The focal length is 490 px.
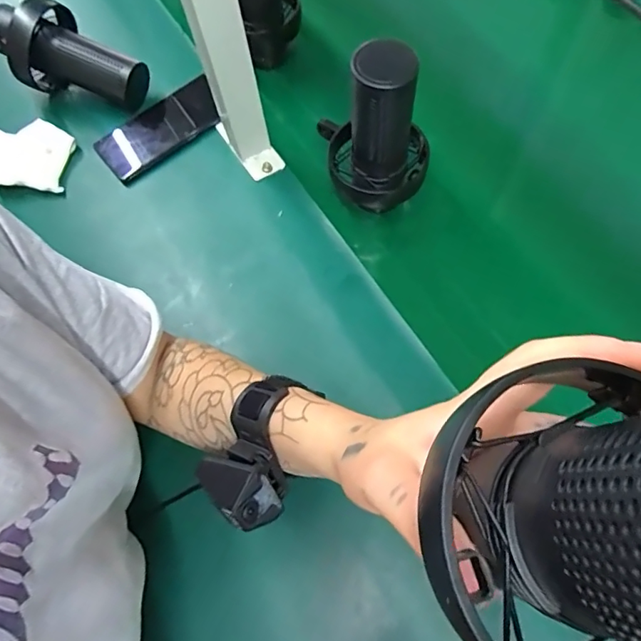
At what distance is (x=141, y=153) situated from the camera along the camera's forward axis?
59.0 cm

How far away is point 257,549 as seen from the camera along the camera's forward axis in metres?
0.427

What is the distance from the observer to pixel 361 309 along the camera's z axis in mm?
486

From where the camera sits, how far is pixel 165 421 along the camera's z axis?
0.377m

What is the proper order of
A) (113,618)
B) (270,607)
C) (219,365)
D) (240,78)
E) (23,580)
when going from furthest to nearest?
1. (240,78)
2. (270,607)
3. (219,365)
4. (113,618)
5. (23,580)

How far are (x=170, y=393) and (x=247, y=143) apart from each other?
0.297 metres

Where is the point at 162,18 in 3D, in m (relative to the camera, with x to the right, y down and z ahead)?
(-0.211, -0.403, 0.646)

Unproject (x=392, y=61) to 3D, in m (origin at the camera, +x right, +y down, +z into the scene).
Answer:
(0.057, -0.205, 0.380)

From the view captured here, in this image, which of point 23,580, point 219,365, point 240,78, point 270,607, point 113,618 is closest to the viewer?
point 23,580

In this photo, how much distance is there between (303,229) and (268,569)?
0.325 meters

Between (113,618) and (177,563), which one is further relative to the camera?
(177,563)

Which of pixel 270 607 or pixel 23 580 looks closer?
pixel 23 580

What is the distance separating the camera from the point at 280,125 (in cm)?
59.0

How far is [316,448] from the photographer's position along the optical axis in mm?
273

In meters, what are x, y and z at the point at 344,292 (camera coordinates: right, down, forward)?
(0.024, -0.028, 0.494)

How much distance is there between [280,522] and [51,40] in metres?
0.565

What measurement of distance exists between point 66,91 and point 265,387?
0.518 m

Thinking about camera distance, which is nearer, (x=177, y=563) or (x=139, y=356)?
(x=139, y=356)

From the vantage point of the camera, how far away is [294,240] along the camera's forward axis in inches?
20.65

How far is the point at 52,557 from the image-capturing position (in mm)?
247

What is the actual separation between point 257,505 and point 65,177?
0.457 m

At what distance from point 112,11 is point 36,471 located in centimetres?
72.9

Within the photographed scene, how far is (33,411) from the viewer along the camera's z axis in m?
0.246
